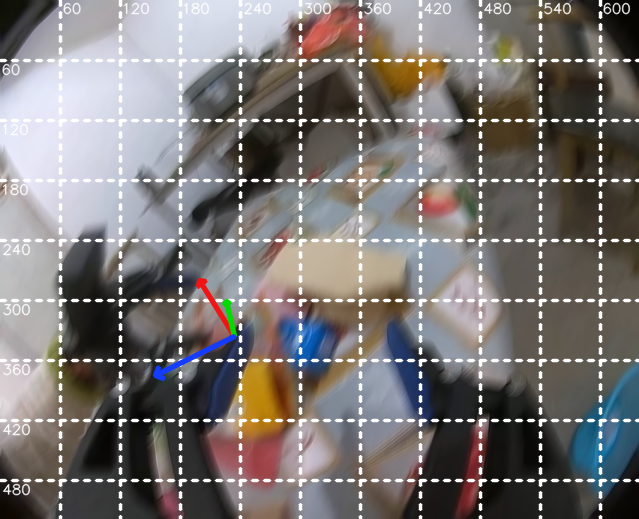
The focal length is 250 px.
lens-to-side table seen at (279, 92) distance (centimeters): 54.2
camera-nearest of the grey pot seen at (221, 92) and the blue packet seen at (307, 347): blue packet
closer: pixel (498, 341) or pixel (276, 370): pixel (498, 341)
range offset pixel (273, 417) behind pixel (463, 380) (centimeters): 12.4
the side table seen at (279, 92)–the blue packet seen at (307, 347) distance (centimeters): 63.7
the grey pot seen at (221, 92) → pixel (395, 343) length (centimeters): 84.0
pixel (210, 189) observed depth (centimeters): 152.7
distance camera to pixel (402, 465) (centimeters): 12.6
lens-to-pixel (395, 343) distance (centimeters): 10.3
